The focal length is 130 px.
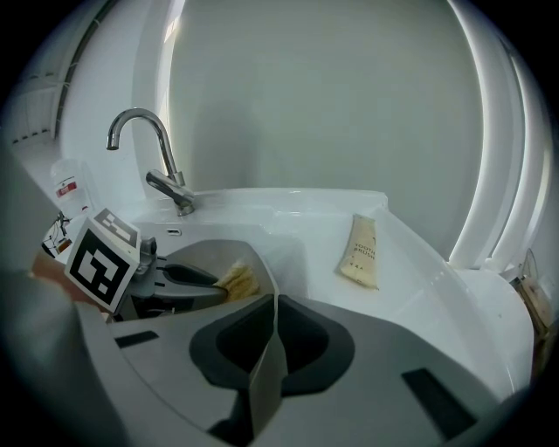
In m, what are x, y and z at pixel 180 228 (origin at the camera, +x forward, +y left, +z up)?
(0.265, 0.229, -0.004)

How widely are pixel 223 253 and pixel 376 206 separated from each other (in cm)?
35.5

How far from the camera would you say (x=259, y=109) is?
324 mm

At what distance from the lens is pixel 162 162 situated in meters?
0.401

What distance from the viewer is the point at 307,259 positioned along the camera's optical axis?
17.5cm

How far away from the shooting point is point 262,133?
14.10 inches

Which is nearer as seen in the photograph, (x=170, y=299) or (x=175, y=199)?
(x=170, y=299)

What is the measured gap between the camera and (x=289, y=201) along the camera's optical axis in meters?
0.299

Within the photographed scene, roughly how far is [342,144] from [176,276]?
51.1 cm

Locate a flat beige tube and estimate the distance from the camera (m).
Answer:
(362,249), 0.160 m

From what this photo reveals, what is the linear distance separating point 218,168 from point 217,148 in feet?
0.231

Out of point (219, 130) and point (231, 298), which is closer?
point (231, 298)

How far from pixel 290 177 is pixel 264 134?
0.524 feet

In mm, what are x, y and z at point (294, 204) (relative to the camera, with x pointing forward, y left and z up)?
(300, -37, 50)

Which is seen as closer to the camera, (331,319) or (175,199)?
(331,319)

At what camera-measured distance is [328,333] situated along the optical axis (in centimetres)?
5.0

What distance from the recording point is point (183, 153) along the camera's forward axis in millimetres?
408

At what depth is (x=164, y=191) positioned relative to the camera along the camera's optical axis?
20.8cm
